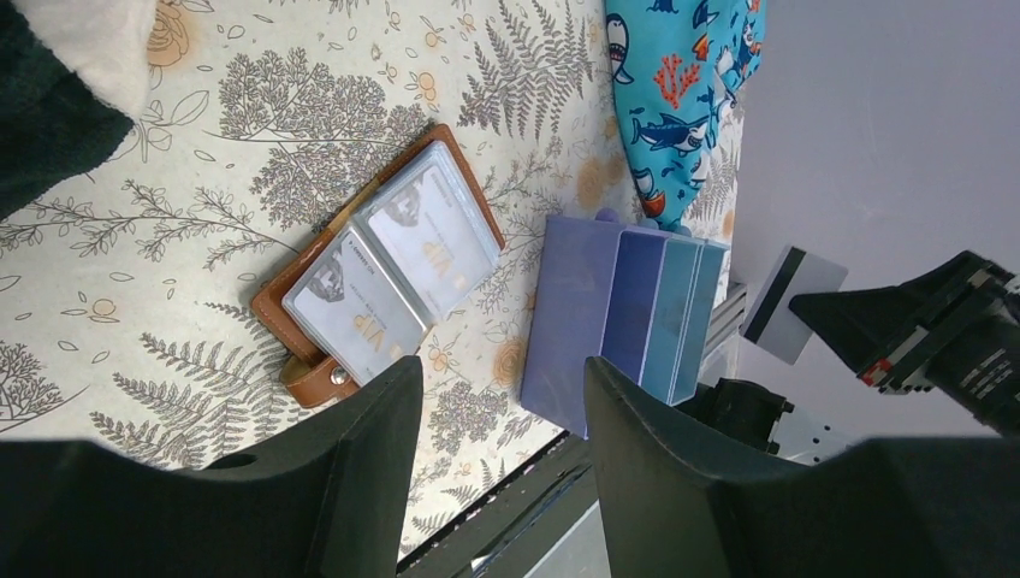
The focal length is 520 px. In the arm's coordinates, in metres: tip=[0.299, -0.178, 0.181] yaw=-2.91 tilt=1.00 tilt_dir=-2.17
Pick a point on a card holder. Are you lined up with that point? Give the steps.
Card holder: at (313, 379)
Spot straight below the gripper: (254, 272)
Offset right in the image: about 0.015 m
Offset up in the image: about -0.058 m
Image right, in the arm's axes = (cos(yaw), sin(yaw)) = (cos(-2.91), sin(-2.91)) = (-0.973, -0.230)
Image up, in the arm's axes = (-sin(yaw), cos(yaw)) = (0.230, -0.973)
Move = offset right * image right + offset up * image up = 0.015 * (-0.973, -0.230) + (-0.058) * (0.230, -0.973) = (-0.028, 0.053) m
Target = tip + move = (0.299, -0.178) + (-0.028, 0.053) = (0.271, -0.125) m
Distance to move = sqrt((-0.028)^2 + 0.053^2) = 0.060 m
Lined up (within 0.02 m)? 0.060 >= 0.02, so no
